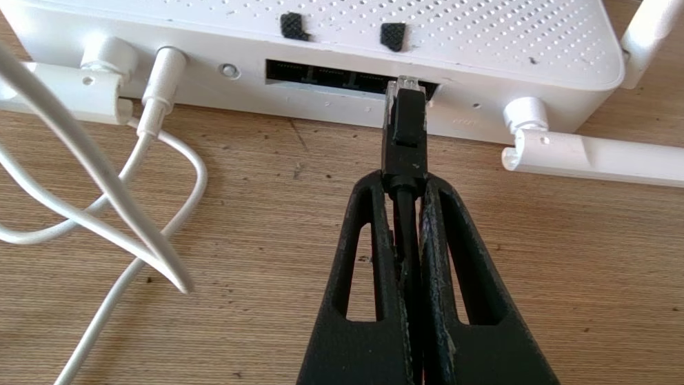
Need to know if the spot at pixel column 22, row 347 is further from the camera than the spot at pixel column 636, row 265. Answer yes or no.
No
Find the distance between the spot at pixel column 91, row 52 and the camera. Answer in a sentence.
Relative to the camera, the spot at pixel column 91, row 52 sits at a depth of 0.130 m.
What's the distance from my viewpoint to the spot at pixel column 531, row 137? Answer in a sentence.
The picture puts the spot at pixel column 531, row 137 at a depth of 0.137 m.
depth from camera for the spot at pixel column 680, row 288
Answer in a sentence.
The distance between the lens and the spot at pixel column 680, row 288 is 0.148 m.
